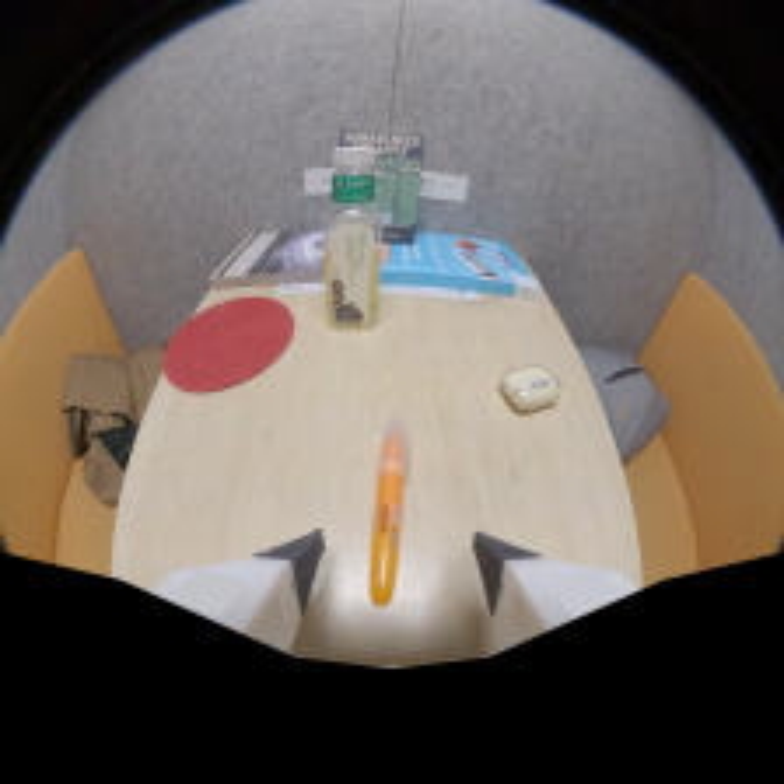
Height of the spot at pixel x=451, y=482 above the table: 0 millimetres
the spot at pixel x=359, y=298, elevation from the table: 42 millimetres
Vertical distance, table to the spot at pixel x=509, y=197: 127 millimetres
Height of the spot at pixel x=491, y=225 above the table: 60 millimetres
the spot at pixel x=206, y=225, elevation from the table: 64 millimetres
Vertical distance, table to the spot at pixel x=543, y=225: 86 millimetres
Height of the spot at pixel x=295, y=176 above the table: 140 millimetres
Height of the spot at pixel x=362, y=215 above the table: 131 millimetres
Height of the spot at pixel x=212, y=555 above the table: 0 millimetres
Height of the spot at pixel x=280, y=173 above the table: 150 millimetres
